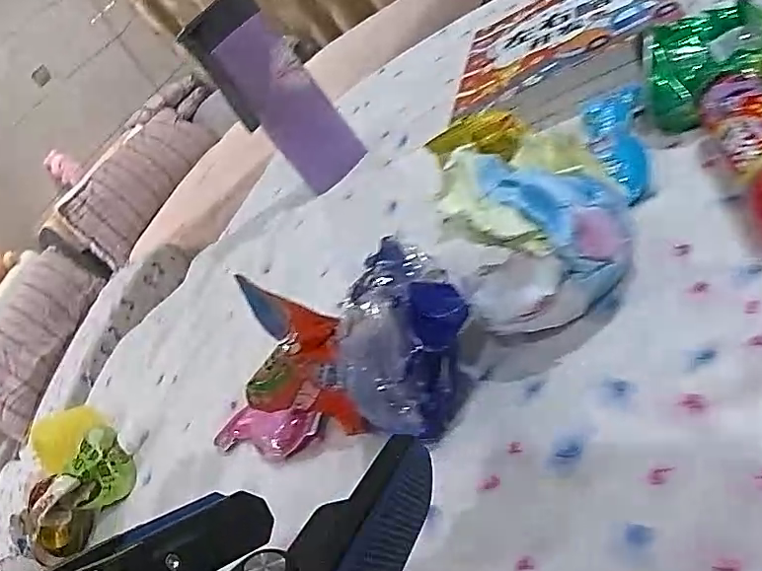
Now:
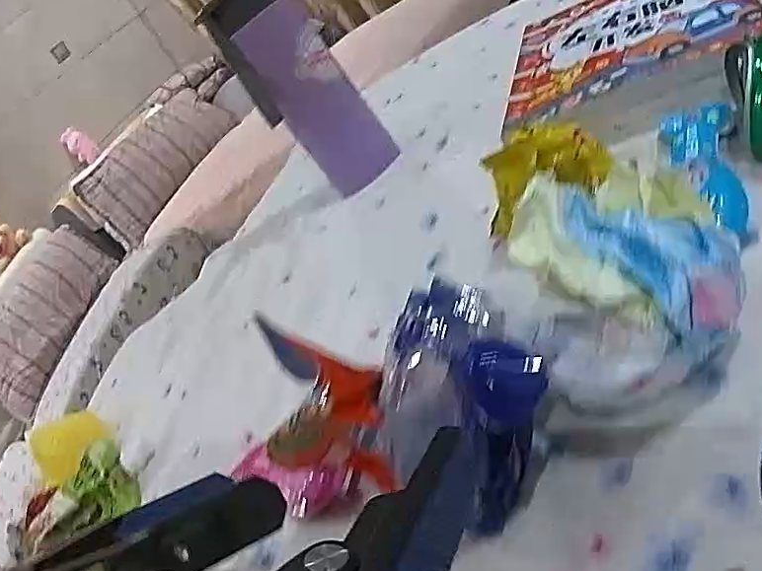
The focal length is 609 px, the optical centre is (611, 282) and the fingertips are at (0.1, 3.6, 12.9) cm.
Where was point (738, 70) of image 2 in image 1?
[644, 54]
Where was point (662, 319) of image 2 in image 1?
[555, 251]
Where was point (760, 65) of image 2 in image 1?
[659, 48]
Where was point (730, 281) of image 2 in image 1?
[615, 220]
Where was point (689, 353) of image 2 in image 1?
[585, 282]
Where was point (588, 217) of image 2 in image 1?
[499, 176]
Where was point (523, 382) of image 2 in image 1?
[451, 313]
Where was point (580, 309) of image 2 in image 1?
[496, 252]
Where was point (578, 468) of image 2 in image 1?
[502, 389]
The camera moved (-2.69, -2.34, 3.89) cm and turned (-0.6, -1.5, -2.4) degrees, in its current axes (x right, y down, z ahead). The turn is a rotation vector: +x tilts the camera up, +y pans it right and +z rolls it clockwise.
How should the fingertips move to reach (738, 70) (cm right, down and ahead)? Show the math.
Same point in image 1: (644, 54)
Lens distortion: too large to triangulate
Depth by eye ≈ 25.1 cm
Right of the camera ≈ 5.6 cm
Down from the camera ≈ -9.3 cm
From the fingertips = (right, down, depth) - fingertips = (5.6, -9.3, 25.1) - (0.1, 3.6, 12.9) = (5.5, -12.9, 12.2) cm
Is that point where the fingertips would close? no
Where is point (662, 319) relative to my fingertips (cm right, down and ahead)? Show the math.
Same point in image 1: (555, 251)
Lens distortion: small
Without the rotation = (555, 251) rotated by (0.6, 1.5, 2.4) degrees = (572, 243)
Shift in x = 572 - 662 = -90 px
Pixels from centre = 572 - 611 = -39 px
Depth = (focal length · move right - pixels from centre · move ahead) / shift = (609 · (-2.69) - (-39) · 3.89) / (-90) = (-1638.21 - (-151.71)) / (-90) = -1486.5 / (-90) = 16.5 cm
Right of the camera = (x - centre x) · depth / focal length = (662 - 611) · 16.5 / 609 = 1.4 cm
Down from the camera = (y - centre y) · depth / focal length = (319 - 282) · 16.5 / 609 = 1.0 cm
From the fingertips = (right, down, depth) - fingertips = (1.4, 1.0, 16.5) - (0.1, 3.6, 12.9) = (1.3, -2.6, 3.6) cm
Is that point where the fingertips would close? no
